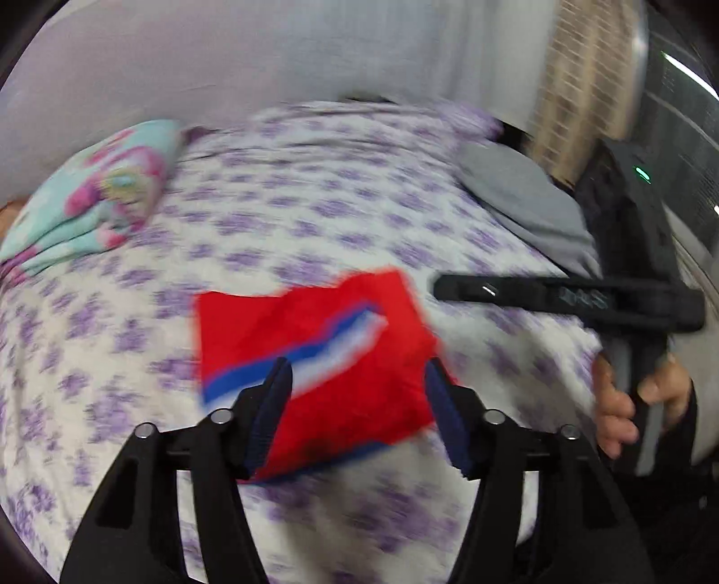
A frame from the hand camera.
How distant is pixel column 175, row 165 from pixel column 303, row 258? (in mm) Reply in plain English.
Measured point to point, pixel column 303, row 258 and pixel column 175, row 165 are 494 mm apart.
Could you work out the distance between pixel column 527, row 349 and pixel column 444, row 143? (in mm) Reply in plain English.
distance from pixel column 527, row 349 to pixel column 444, row 143 is roughly 670 mm
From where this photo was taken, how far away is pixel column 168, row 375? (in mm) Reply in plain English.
From the viewpoint of this photo, pixel column 168, row 375 is 222 mm away.
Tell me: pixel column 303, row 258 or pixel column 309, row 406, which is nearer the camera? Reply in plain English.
When pixel column 303, row 258 and pixel column 309, row 406 are compared by distance to the camera, the closer is pixel column 309, row 406.
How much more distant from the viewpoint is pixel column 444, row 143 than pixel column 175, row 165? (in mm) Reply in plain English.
In this image, pixel column 444, row 143 is behind pixel column 175, row 165 by roughly 187 mm.
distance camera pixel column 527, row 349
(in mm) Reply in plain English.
From where the picture was taken, pixel column 527, row 349 is about 293 mm away.
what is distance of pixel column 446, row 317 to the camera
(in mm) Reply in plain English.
The distance from the camera to pixel column 446, row 317 is 315 mm.
